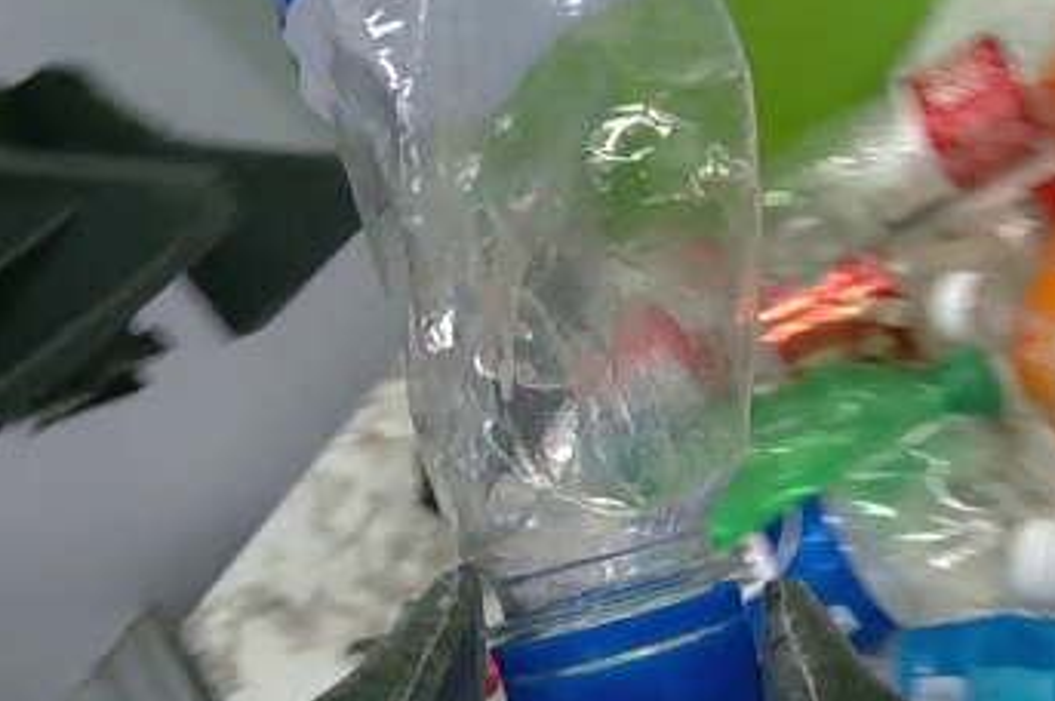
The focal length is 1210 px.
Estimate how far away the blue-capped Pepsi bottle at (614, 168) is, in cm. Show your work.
Real size ≈ 4.5 cm
Edges: (377, 247), (751, 124)
Size in the image = √((751 - 377)² + (247 - 124)²) = 394 px
Distance from the camera = focal length × real size / size in the image = 1210 × 4.5 / 394 = 13.8 cm
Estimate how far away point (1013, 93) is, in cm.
54.0
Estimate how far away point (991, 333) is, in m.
0.46
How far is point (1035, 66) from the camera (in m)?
0.61
